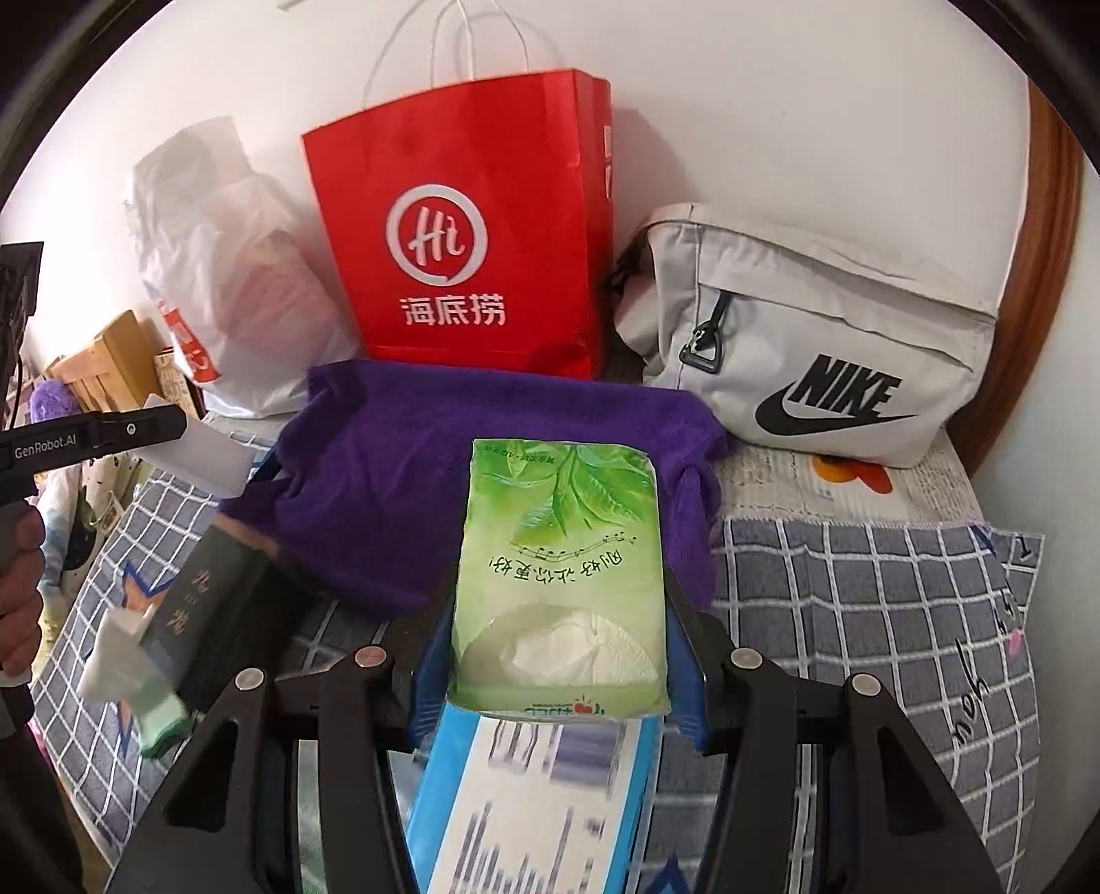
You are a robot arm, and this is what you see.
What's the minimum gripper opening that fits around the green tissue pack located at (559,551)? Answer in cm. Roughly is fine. 5 centimeters.
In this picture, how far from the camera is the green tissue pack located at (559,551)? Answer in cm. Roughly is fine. 10 centimeters.
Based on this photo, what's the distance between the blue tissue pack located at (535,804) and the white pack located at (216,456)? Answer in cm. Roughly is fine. 24 centimeters.
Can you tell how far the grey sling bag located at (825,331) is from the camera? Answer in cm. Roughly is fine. 25 centimeters.
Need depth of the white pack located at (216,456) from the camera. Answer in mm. 182 millimeters.
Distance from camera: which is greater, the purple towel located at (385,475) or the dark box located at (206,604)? The purple towel.
